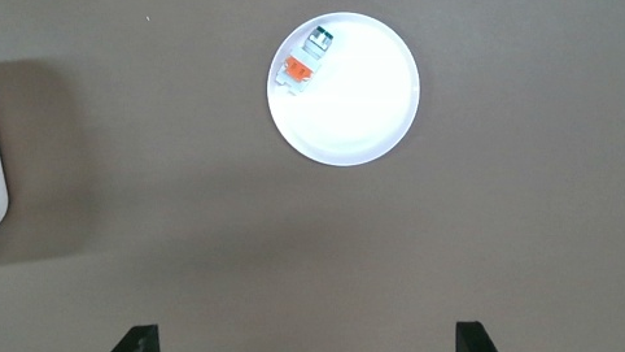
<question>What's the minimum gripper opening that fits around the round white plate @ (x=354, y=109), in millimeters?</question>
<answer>Roughly 186 millimeters</answer>
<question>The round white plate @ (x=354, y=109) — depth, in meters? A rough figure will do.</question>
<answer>Roughly 0.63 meters</answer>
